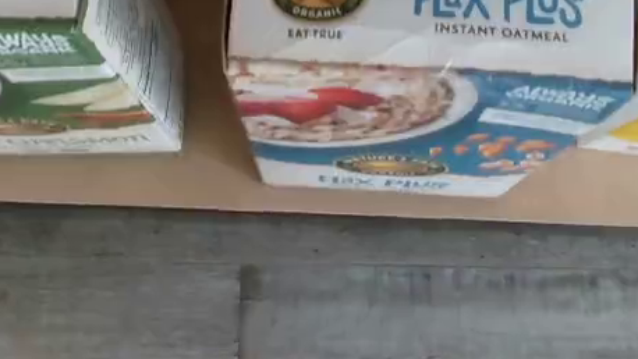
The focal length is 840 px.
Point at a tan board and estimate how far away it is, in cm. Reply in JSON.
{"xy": [587, 188], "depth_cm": 45.0}
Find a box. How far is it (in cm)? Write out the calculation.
Position in the image: (419, 31)
Opposite edges: (229, 29), (633, 51)
Apparent size = sqrt((633 - 229)**2 + (51 - 29)**2) = 405 px
Actual size ~ 12.1 cm
Distance = focal length * actual size / apparent size = 840 * 12.1 / 405 = 25.1 cm
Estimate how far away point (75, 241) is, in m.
0.530
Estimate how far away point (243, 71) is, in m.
0.256
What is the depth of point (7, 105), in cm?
33.7
